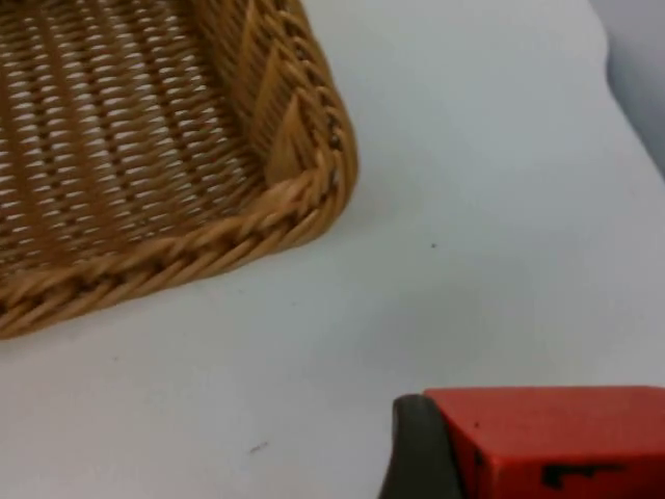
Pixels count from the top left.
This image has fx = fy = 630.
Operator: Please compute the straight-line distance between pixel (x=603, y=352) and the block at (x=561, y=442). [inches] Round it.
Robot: It's about 14 in.
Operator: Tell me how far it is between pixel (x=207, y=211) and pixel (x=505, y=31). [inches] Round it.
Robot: That's roughly 11 in.
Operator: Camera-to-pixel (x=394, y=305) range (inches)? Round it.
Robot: The camera is 16 in from pixel (x=394, y=305).
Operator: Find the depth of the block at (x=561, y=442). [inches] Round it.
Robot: That's 4 in.
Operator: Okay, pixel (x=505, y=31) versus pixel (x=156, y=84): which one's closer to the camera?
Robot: Pixel (x=156, y=84) is the nearer one.
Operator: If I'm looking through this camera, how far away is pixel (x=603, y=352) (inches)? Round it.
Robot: 17 in from the camera.
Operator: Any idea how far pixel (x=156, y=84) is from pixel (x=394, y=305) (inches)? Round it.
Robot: approx 8 in
